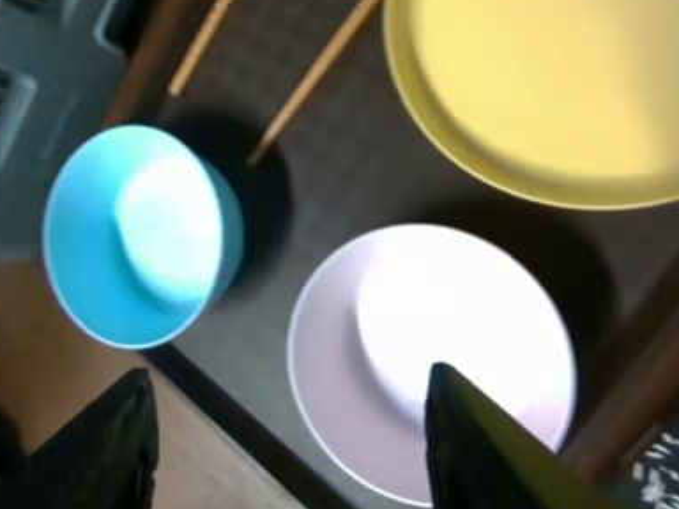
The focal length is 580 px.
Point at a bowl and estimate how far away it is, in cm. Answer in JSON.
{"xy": [140, 234], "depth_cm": 35.9}
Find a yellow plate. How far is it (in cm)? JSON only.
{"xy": [616, 22], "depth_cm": 25.6}
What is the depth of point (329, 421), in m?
0.266
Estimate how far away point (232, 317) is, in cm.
33.3
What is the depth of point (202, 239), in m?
0.338
